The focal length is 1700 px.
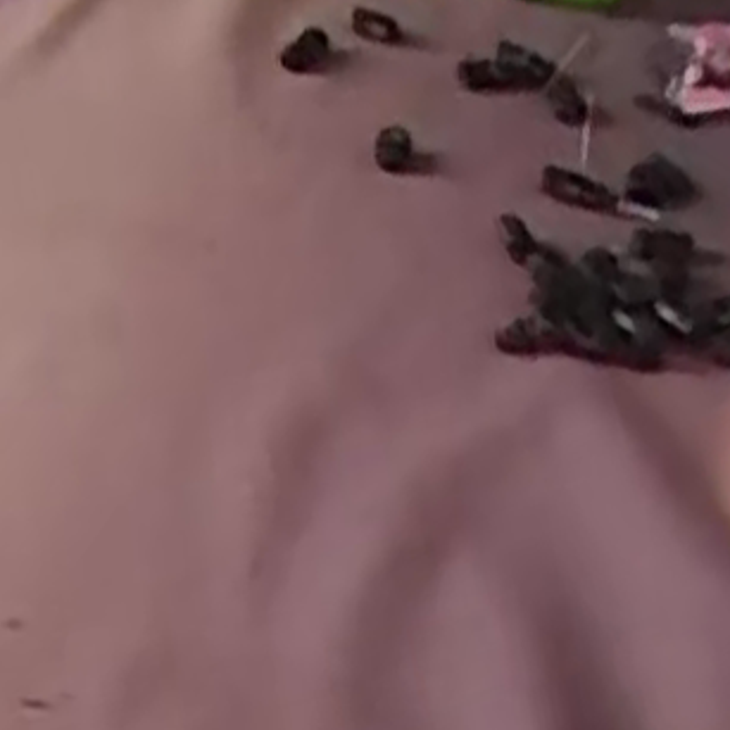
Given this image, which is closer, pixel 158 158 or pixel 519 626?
pixel 519 626

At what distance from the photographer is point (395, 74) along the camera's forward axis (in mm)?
757

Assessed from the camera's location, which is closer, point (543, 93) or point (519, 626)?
point (519, 626)

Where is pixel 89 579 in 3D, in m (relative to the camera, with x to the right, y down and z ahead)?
(-0.081, 0.063, 0.502)

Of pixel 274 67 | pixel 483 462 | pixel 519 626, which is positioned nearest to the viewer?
pixel 519 626

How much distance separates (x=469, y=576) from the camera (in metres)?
0.503

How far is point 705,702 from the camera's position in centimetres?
46.7

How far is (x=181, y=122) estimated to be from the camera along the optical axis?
2.340ft

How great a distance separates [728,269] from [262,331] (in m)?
0.189

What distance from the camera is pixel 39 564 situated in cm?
50.6

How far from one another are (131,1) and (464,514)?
0.379 metres

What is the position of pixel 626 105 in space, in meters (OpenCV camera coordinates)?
(0.116, -0.115, 0.757)

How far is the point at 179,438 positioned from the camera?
1.838 feet

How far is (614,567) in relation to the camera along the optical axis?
0.512 meters

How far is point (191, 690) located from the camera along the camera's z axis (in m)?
0.467

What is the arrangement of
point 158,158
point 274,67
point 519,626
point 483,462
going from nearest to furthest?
1. point 519,626
2. point 483,462
3. point 158,158
4. point 274,67

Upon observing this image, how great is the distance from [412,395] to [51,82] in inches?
9.66

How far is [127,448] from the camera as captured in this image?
55.8 centimetres

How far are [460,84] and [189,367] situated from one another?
0.232 meters

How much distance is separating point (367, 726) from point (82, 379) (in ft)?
0.609

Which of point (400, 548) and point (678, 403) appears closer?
point (400, 548)

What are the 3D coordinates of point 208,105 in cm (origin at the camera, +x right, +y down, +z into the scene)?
(-6.6, -10.9, 72.9)
